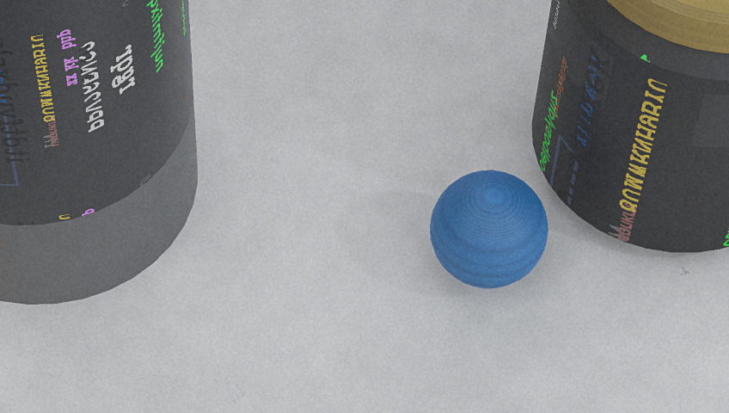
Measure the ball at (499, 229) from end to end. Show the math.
Physical size ≈ 3.3 cm
Edges: (430, 229), (548, 229)
Size in pixels = 548 − 430 = 118 px
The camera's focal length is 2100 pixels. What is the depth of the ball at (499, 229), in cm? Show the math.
Depth = focal length × physical size / size in pixels = 2100 × 3.3 / 118 = 58.7 cm
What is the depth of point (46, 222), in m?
0.56
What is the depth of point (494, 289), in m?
0.60
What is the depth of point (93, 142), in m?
0.54
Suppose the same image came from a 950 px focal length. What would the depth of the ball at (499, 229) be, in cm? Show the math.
Depth = focal length × physical size / size in pixels = 950 × 3.3 / 118 = 26.6 cm
